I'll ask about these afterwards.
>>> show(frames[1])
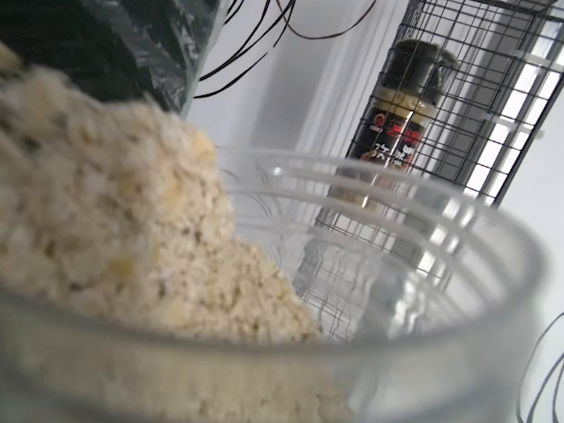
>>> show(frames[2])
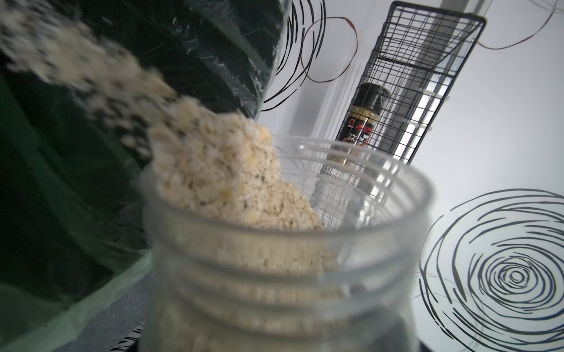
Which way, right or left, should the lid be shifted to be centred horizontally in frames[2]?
left

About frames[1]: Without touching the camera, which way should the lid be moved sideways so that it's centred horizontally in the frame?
left

